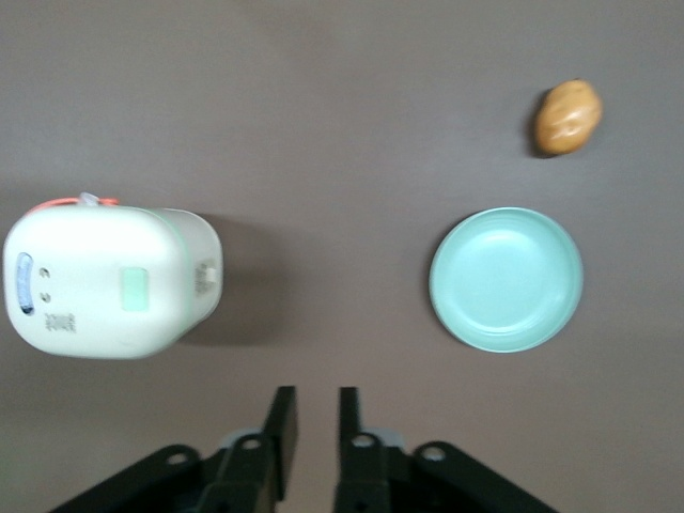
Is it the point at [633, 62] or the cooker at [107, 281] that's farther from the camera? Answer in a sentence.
Between the point at [633, 62] and the cooker at [107, 281], the one lying at greater depth is the point at [633, 62].
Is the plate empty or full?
Empty
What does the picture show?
A black gripper faces a grey-brown surface holding a rounded white appliance, a turquoise plate and a potato-like item.
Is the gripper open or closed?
Open
